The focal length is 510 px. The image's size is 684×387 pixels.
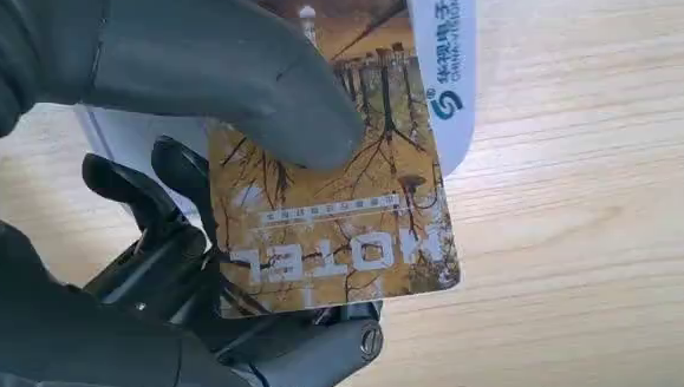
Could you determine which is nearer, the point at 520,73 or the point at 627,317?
the point at 520,73

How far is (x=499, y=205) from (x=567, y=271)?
0.204 ft

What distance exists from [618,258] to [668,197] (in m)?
0.039

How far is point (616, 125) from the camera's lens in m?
0.216

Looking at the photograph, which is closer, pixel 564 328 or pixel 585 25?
pixel 585 25

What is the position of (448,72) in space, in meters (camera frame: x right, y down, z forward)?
(0.037, -0.042, 0.179)

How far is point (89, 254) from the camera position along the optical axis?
0.744ft

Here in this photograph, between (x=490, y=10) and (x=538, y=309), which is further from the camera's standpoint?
(x=538, y=309)

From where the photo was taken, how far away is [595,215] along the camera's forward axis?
242 mm

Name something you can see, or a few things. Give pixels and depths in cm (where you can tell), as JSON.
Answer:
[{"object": "white sensor", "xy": [438, 47], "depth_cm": 17.4}, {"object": "card", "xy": [338, 190]}]

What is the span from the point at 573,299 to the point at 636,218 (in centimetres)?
5.5

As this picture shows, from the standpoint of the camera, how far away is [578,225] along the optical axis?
244 millimetres

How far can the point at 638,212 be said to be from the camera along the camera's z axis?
24.3 centimetres

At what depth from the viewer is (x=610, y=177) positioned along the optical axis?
0.756ft

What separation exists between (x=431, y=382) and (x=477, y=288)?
78mm

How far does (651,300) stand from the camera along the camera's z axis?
278 mm

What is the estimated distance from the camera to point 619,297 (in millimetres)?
275

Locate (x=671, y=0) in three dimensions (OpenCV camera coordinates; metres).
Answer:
(0.120, -0.070, 0.190)
